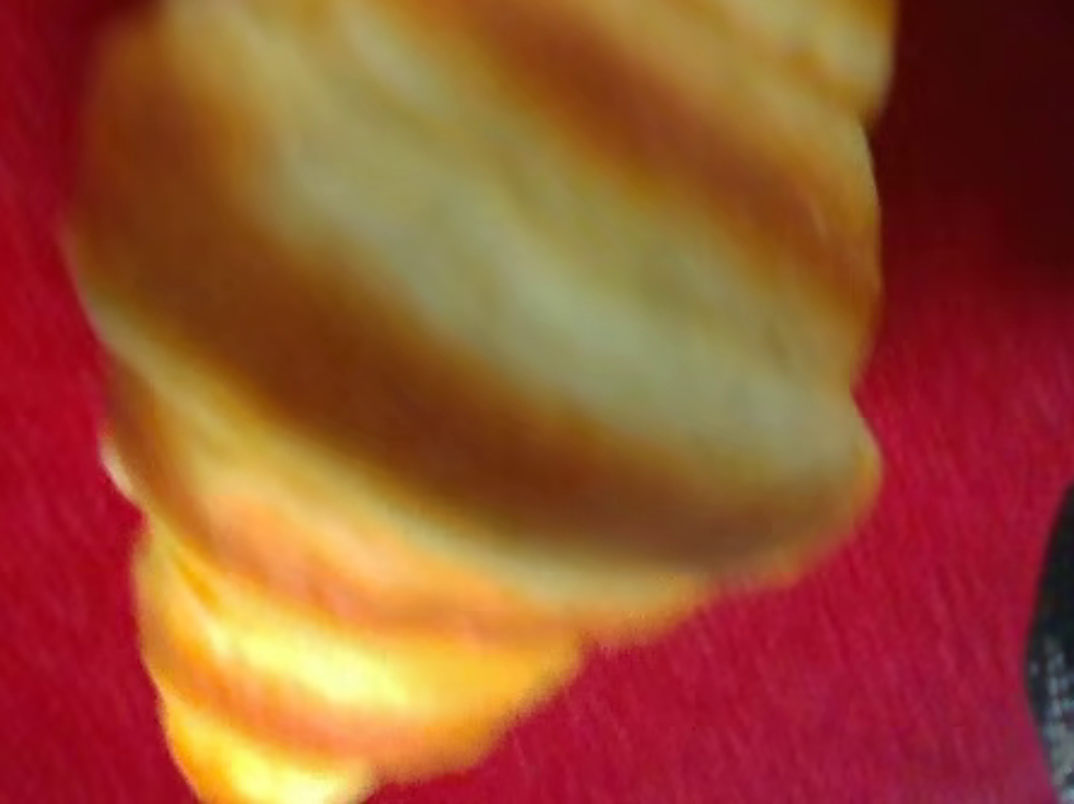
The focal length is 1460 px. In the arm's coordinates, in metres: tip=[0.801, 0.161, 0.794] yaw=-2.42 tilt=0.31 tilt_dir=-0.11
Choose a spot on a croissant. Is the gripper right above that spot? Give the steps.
Croissant: at (508, 252)
Spot straight below the gripper: (514, 415)
Gap right in the image: about 0.005 m
Gap up in the image: about 0.027 m
Image right, in the arm's axes = (cos(yaw), sin(yaw)) = (cos(-2.42), sin(-2.42)) = (-0.751, -0.661)
Image up, in the arm's axes = (-sin(yaw), cos(yaw)) = (0.661, -0.751)
Move = gap right * image right + gap up * image up = 0.005 * (-0.751, -0.661) + 0.027 * (0.661, -0.751) = (0.014, -0.024) m
Target = tip + move = (0.801, 0.161) + (0.014, -0.024) = (0.815, 0.137) m
Distance to move = sqrt(0.014^2 + (-0.024)^2) = 0.028 m
Lined up (within 0.02 m)? 0.028 >= 0.02, so no
